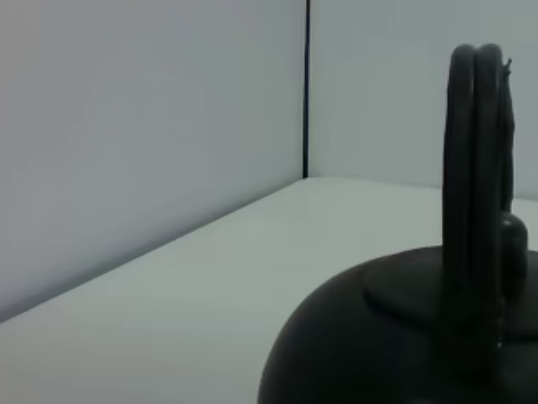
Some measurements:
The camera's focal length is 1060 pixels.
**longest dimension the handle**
0.085 metres.

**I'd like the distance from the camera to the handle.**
0.267 metres.

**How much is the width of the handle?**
0.016 metres.

